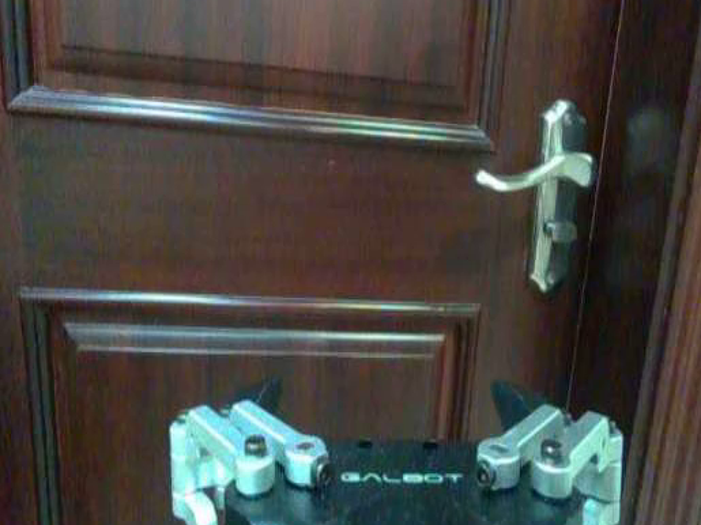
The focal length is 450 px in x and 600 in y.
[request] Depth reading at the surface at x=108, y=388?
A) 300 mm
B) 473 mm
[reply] B)
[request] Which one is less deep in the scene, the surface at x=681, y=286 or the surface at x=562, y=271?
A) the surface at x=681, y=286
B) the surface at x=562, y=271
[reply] A)
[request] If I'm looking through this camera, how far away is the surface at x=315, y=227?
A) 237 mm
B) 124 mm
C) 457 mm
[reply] C)
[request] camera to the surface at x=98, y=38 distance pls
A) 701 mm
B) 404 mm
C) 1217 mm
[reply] B)
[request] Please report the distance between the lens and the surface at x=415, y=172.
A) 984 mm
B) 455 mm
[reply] B)
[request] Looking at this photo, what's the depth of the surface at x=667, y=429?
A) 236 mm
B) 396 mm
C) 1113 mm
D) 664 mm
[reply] B)
